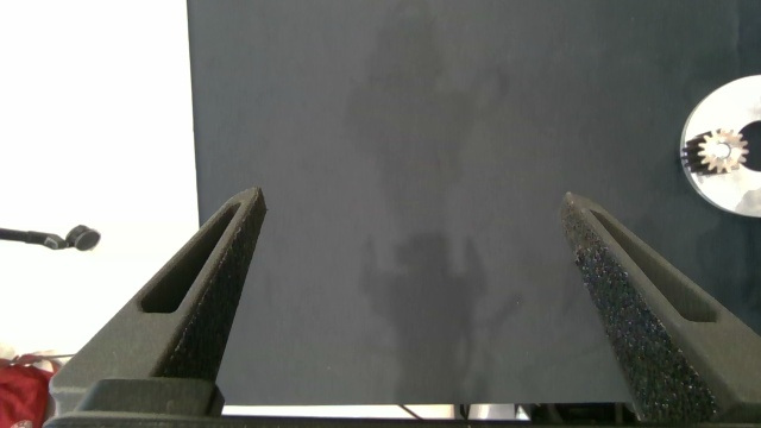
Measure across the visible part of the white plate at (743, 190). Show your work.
Physical size ≈ 12.3 cm
Edges: (720, 87), (720, 208)
Apparent size = 208 − 87 = 121 px
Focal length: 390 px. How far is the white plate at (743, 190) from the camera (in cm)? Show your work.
Distance = focal length × physical size ÷ apparent size = 390 × 12.3 ÷ 121 = 39.6 cm
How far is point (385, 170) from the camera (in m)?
0.435
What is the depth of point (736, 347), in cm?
7.2
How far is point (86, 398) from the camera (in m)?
0.061
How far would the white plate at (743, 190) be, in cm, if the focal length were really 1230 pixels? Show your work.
Distance = focal length × physical size ÷ apparent size = 1230 × 12.3 ÷ 121 = 125.0 cm
